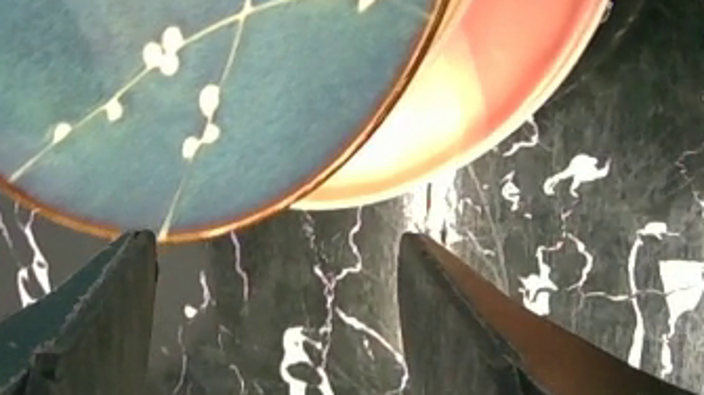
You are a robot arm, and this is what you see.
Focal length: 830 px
Question: If the robot grabbed at the view's centre and missed the pink plate near (530, 22), which way should the next attempt move, left or right?
Answer: right

Question: If the photo were rotated a quarter turn counterclockwise, would the pink plate near (530, 22) end up nearer the top or bottom?
Answer: top

